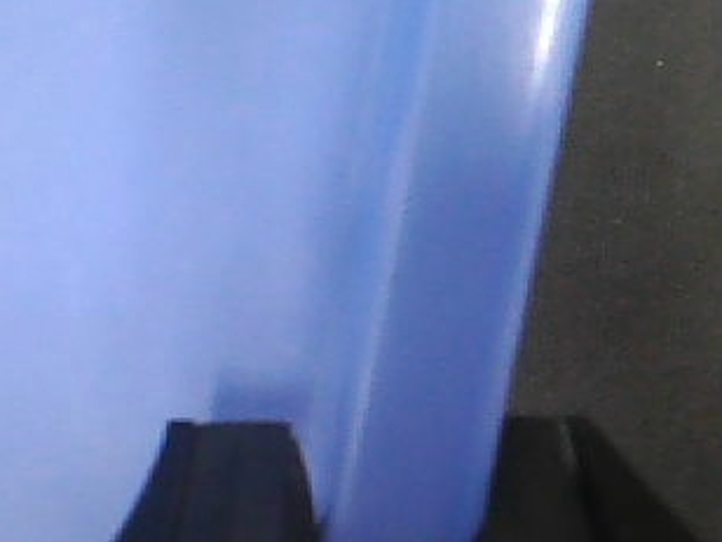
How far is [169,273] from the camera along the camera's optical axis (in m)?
0.145

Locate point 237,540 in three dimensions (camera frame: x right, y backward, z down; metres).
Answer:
(-0.009, -0.090, 0.020)

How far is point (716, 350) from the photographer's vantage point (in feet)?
1.134

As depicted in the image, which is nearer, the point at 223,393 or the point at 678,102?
the point at 223,393

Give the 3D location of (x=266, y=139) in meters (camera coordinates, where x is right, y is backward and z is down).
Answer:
(-0.012, -0.143, -0.016)

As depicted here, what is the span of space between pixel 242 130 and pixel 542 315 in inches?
8.84

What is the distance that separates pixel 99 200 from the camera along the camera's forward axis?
0.145 metres

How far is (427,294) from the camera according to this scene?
104 mm

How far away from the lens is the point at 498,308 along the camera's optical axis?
0.105 metres

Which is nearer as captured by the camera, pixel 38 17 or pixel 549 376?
pixel 38 17

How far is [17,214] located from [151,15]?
0.099ft

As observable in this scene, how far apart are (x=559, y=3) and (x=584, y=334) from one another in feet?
0.849

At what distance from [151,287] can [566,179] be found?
235 mm

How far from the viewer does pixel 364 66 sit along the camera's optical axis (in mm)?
140

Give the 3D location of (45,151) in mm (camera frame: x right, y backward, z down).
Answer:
(-40, -146, -15)

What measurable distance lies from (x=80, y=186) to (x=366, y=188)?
3.6 centimetres

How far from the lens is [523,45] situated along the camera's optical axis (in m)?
0.102

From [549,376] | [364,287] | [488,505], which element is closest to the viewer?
[488,505]

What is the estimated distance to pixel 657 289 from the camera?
351 mm

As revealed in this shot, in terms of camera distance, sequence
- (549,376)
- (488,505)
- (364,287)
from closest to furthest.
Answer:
(488,505)
(364,287)
(549,376)

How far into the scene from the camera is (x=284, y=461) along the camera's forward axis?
10.2cm

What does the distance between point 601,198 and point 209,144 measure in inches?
9.15

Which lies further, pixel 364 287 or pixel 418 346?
pixel 364 287
